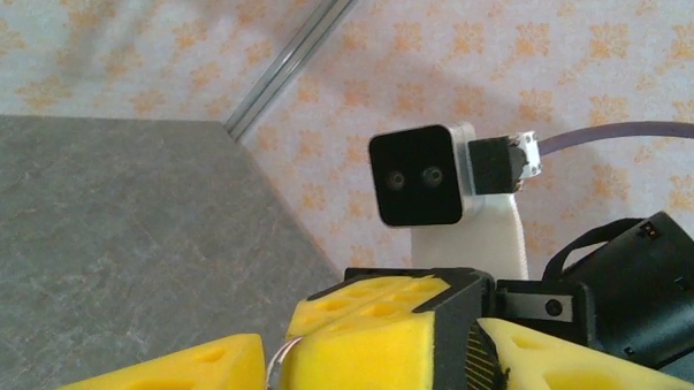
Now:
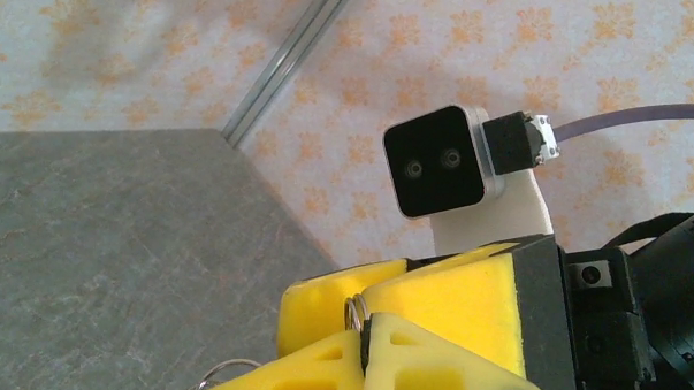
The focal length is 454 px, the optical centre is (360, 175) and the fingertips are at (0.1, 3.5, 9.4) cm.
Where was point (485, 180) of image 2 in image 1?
[464, 200]
